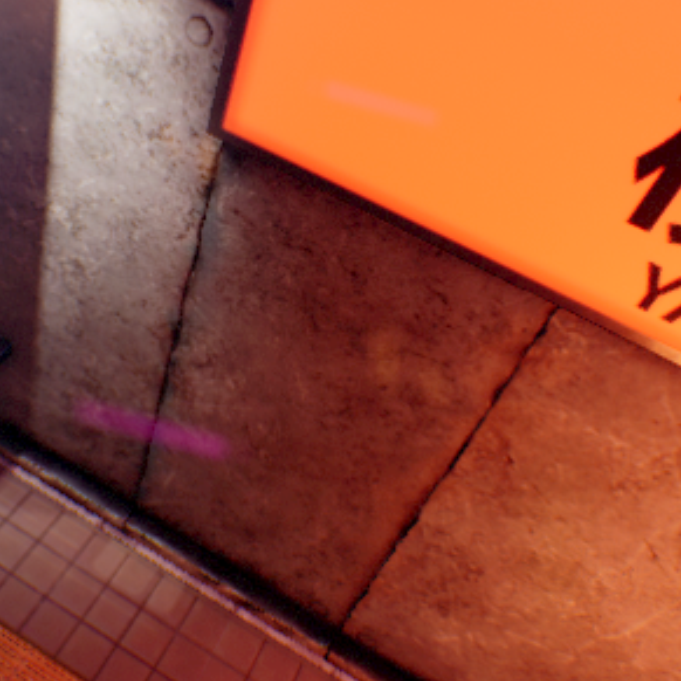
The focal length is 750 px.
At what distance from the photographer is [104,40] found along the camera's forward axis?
13.0ft

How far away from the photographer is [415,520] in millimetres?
5383

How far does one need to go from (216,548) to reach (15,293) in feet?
8.95

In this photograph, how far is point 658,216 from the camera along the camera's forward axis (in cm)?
332

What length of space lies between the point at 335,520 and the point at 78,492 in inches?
97.4

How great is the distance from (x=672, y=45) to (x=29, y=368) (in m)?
5.23

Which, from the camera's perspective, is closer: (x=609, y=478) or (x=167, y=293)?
(x=609, y=478)

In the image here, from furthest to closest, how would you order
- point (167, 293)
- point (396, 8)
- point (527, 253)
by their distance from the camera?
point (167, 293)
point (527, 253)
point (396, 8)

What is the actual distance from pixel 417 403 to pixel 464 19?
239cm

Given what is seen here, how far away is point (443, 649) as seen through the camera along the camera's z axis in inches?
241

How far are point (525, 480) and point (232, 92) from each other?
2.90 meters

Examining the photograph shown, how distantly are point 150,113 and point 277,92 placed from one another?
0.96 meters

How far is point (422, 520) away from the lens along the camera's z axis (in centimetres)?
535

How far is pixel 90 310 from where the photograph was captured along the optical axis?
5380 millimetres

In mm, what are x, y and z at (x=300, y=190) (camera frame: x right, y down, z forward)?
(-228, -846, 4083)

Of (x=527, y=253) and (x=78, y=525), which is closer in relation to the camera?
(x=527, y=253)

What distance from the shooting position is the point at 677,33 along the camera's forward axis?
2854 mm

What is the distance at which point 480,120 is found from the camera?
10.9 feet

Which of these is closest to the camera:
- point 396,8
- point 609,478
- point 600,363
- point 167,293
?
point 396,8

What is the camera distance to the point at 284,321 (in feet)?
15.5

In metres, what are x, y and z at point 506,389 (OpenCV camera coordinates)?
(0.93, 0.25, 4.40)

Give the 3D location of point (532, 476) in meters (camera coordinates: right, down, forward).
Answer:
(1.13, 0.78, 4.75)

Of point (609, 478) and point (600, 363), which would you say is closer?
point (600, 363)
